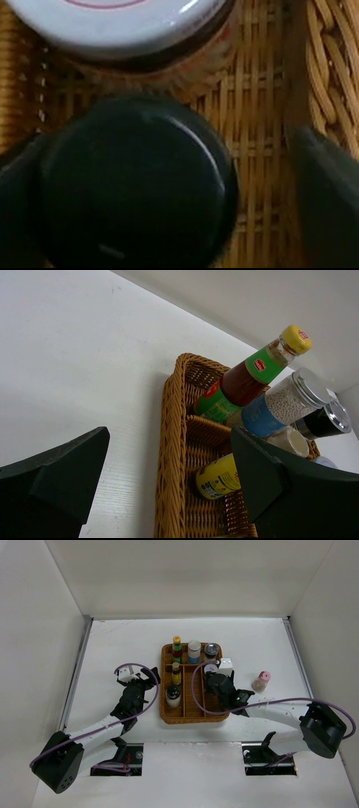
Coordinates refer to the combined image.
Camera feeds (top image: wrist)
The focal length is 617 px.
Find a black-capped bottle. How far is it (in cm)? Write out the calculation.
Location: (138, 195)
Opposite edges: (51, 264), (219, 139)
Size in pixels = sqrt((219 - 51)**2 + (264 - 139)**2) = 209 px
True size ~ 4.0 cm
Distance = focal length * true size / size in pixels = 617 * 4.0 / 209 = 11.8 cm
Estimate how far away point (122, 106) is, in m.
0.119
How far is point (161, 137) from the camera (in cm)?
11.7
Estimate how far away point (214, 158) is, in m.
0.117
